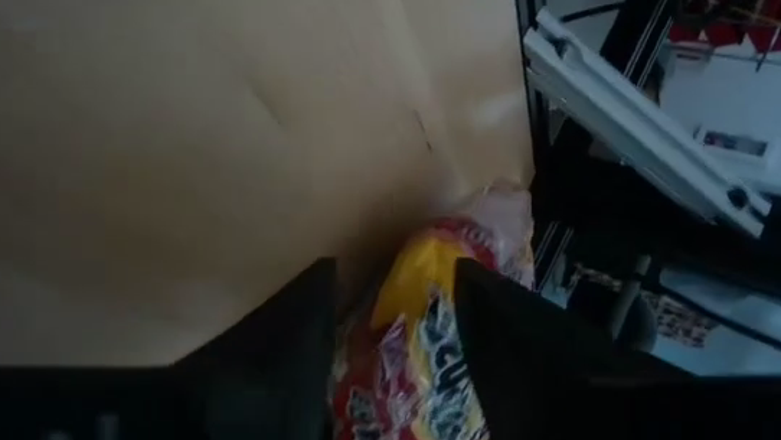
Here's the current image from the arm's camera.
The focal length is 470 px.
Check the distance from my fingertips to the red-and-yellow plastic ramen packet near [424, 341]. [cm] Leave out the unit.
1.9
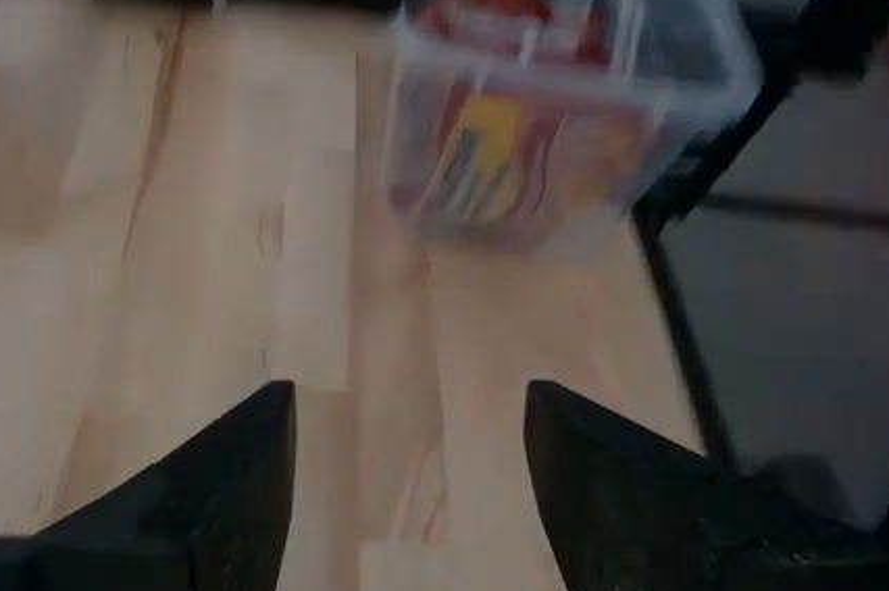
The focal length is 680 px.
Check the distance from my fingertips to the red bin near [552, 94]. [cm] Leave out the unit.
26.0
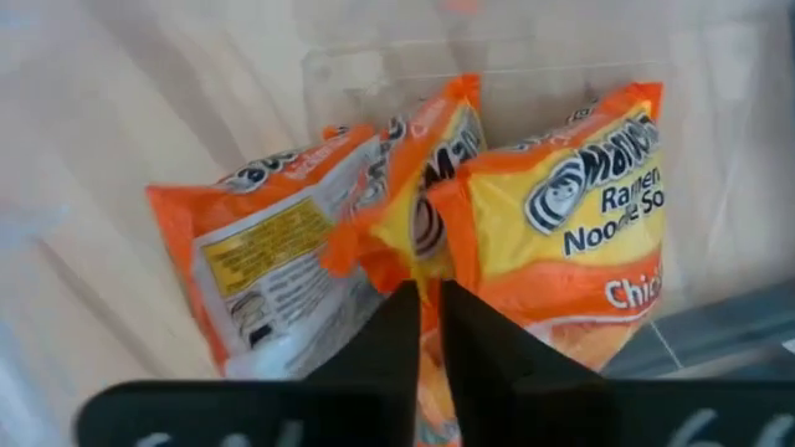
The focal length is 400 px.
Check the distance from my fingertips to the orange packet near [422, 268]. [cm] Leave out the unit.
0.8
